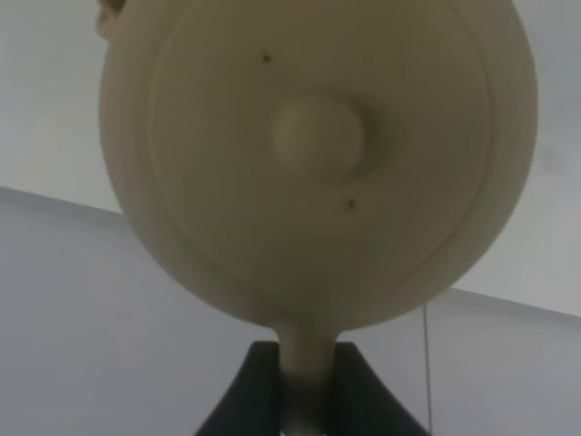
| camera-to-point at (x=415, y=331) distance | 42.4cm |
| camera-to-point at (x=133, y=357) distance | 42.0cm |
| camera-to-point at (x=54, y=32) distance | 26.6cm |
| camera-to-point at (x=44, y=362) distance | 40.0cm |
| camera-to-point at (x=119, y=393) distance | 42.0cm |
| camera-to-point at (x=131, y=307) distance | 41.2cm |
| camera depth of the point at (x=111, y=217) | 38.9cm |
